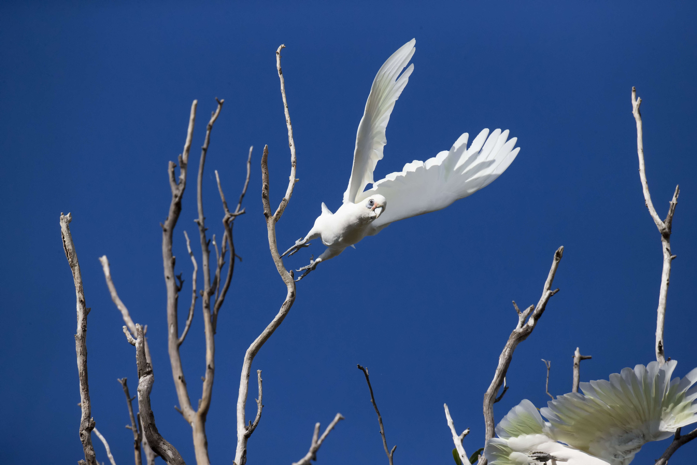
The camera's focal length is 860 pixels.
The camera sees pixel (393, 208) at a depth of 1.44 m.
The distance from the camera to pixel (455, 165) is 1.44 m.
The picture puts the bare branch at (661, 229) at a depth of 1.32 m.
